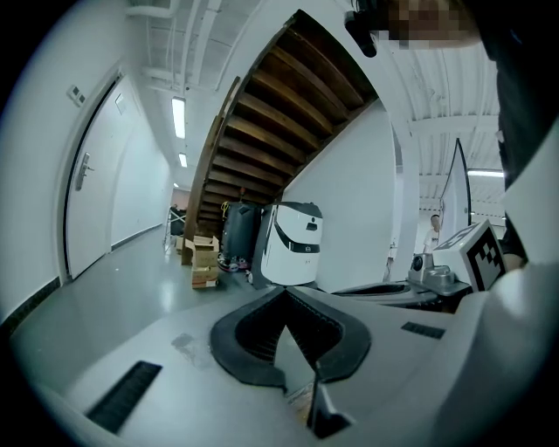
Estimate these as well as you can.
### Could you work out the distance between the spot at pixel 341,270 and the spot at pixel 358,161 (metres)?
1.24 m

### I'm trying to figure out if the spot at pixel 347,237 or the spot at pixel 368,246 is closer to the camera. Which?
the spot at pixel 368,246

### How far away from the viewer does the spot at pixel 277,118 sit (metres)?
1.23 m

### quick q: the spot at pixel 180,253 farther from cam than the spot at pixel 341,270?
yes

### Which is at a greater distance from the camera, the spot at pixel 334,146 or the spot at pixel 358,161?
the spot at pixel 334,146

### distance from the spot at pixel 334,146 to the spot at pixel 180,253 (metres)?
3.04 m

